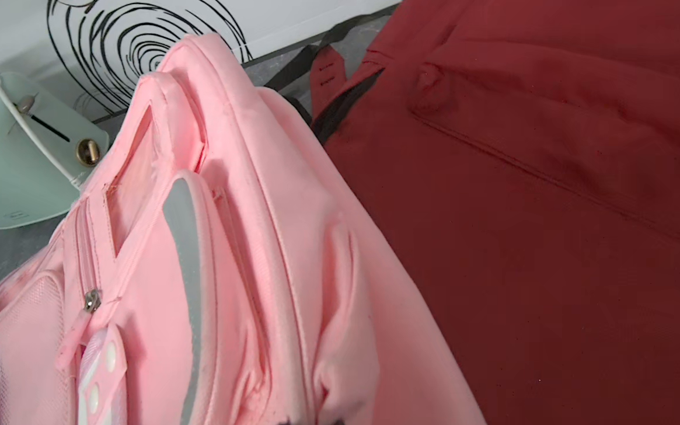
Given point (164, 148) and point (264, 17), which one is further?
point (264, 17)

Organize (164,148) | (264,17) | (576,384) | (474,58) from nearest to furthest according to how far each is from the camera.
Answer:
(164,148) < (576,384) < (474,58) < (264,17)

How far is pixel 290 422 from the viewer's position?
3.46 inches

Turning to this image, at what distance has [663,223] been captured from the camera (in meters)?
0.219

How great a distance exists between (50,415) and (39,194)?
40.2 cm

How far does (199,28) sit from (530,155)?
0.512 metres

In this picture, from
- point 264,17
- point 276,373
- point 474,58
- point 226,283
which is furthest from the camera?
point 264,17

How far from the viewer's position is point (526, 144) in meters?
0.267

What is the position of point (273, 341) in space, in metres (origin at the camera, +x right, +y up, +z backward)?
(-0.018, -0.031, -0.104)

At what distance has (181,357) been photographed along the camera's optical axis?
150 mm

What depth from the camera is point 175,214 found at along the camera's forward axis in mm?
155

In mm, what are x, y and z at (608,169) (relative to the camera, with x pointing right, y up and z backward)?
(151, 24, -233)

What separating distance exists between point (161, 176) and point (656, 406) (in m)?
0.246

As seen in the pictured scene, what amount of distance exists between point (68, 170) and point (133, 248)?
14.45 inches

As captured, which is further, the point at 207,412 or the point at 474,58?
the point at 474,58

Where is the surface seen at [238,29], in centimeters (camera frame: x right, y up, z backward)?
(-15.7, 26.3, -57.4)

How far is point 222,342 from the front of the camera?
11.7 cm

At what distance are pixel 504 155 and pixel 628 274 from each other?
0.308 feet

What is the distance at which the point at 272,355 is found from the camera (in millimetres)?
103

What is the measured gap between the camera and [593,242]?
23.2 cm

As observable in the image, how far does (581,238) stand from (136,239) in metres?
0.243

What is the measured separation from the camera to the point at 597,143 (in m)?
0.236
